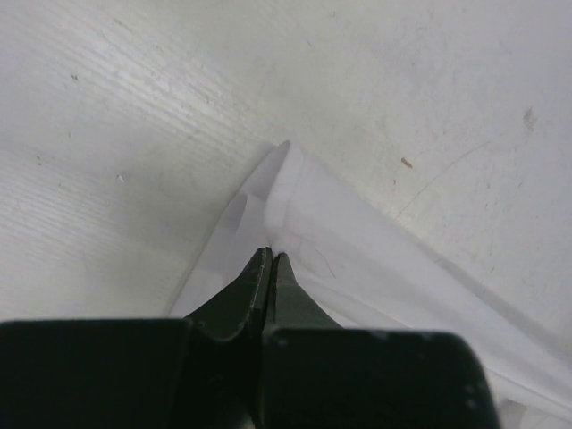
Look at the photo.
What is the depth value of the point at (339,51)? 225 millimeters
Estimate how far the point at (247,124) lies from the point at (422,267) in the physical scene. 182 millimeters
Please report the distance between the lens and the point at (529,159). 307 millimeters
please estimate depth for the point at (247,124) 215 millimeters
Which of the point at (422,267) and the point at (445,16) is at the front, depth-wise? The point at (445,16)
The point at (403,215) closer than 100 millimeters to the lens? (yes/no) No
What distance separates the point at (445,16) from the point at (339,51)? 90 millimeters
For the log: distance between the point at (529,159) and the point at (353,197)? 180 millimeters
